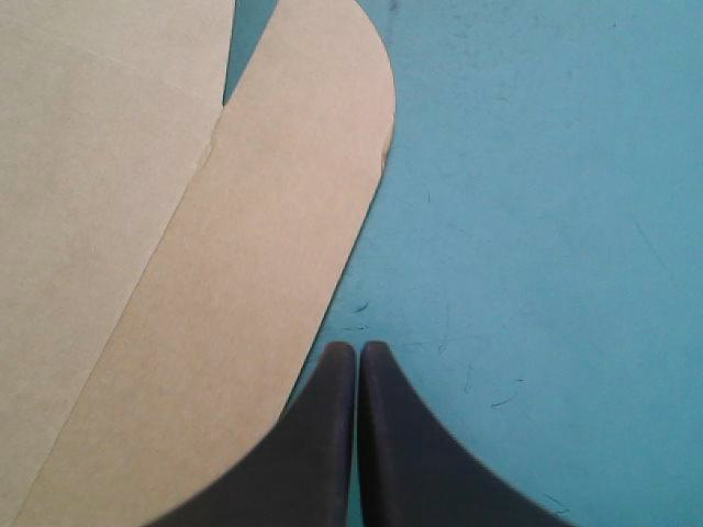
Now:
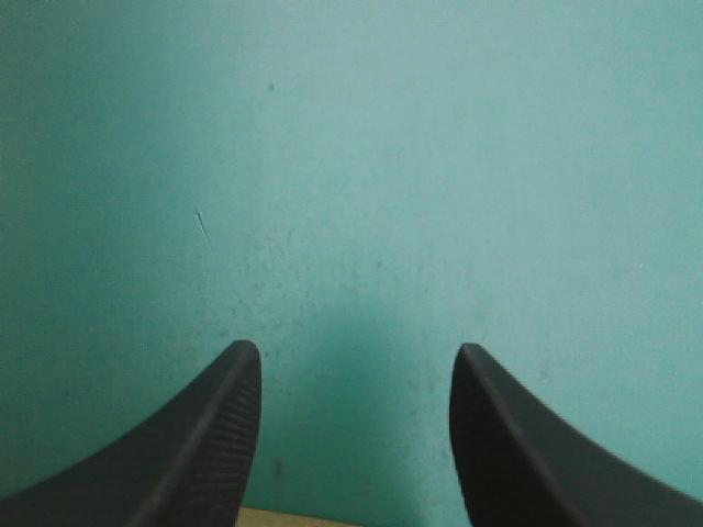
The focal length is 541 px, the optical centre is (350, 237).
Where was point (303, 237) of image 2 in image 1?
out of view
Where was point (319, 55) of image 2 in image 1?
out of view
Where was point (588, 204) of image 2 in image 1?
out of view
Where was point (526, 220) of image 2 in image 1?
out of view
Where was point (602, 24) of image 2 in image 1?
out of view
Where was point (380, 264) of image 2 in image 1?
out of view
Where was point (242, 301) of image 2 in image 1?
out of view
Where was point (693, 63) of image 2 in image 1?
out of view
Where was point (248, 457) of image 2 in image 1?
on the gripper
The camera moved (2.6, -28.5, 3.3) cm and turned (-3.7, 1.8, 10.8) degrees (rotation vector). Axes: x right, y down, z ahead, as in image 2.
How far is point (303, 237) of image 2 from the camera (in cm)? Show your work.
Match in image 1: out of view, so can't triangulate
Depth: about 30.5 cm
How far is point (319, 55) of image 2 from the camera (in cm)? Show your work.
Match in image 1: out of view, so can't triangulate
Depth: about 32.2 cm
